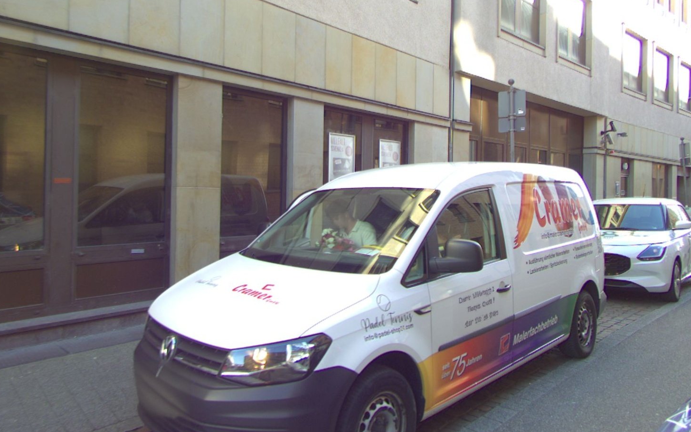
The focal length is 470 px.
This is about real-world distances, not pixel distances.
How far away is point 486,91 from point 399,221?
29.2ft

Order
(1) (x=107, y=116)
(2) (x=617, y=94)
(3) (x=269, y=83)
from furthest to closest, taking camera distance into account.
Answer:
(2) (x=617, y=94) → (3) (x=269, y=83) → (1) (x=107, y=116)

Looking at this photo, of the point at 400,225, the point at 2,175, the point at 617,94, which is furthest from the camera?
the point at 617,94

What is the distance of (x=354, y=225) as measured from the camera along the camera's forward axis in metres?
4.24

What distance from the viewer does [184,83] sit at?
5.30 m

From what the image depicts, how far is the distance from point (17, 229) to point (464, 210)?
439cm

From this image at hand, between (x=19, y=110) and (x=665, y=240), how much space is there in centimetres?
829

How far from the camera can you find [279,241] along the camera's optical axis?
13.0 feet

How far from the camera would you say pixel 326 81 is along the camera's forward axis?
276 inches

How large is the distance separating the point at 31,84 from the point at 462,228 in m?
4.17

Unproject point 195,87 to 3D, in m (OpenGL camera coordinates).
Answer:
(-1.79, 1.47, -5.43)

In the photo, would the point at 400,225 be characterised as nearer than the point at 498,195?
No

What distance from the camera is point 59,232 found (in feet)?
14.8

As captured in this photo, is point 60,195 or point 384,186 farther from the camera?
point 60,195

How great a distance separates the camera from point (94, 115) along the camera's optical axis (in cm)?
470

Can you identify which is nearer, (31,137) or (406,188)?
(406,188)

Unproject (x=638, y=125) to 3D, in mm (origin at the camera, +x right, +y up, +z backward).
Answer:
(10232, 3100, -17419)

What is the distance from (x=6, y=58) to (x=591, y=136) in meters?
15.8

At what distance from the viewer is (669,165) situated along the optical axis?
20.5 meters

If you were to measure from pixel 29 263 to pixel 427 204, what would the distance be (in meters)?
3.81

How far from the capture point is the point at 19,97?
420cm

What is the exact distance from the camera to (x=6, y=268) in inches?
165

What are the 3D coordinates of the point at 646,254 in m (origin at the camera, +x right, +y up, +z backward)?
(4.24, -0.50, -7.15)
